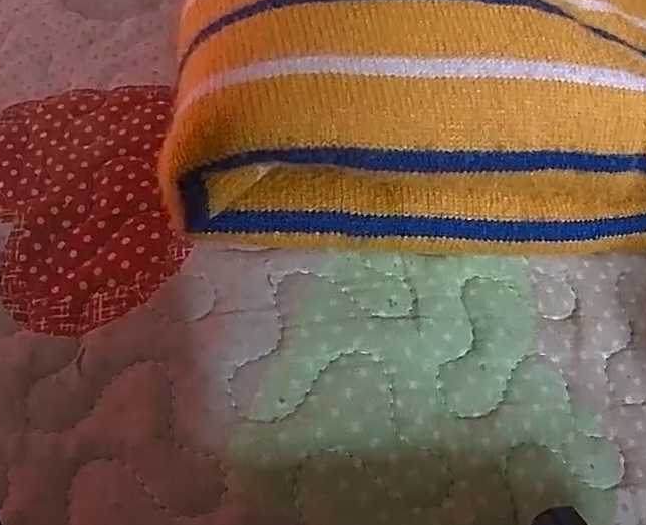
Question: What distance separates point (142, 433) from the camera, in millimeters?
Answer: 122

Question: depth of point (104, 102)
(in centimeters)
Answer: 18.6

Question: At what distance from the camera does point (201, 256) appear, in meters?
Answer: 0.150

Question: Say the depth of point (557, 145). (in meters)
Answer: 0.133

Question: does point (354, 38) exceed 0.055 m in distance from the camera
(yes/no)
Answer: Yes

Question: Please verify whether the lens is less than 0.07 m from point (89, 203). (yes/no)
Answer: No

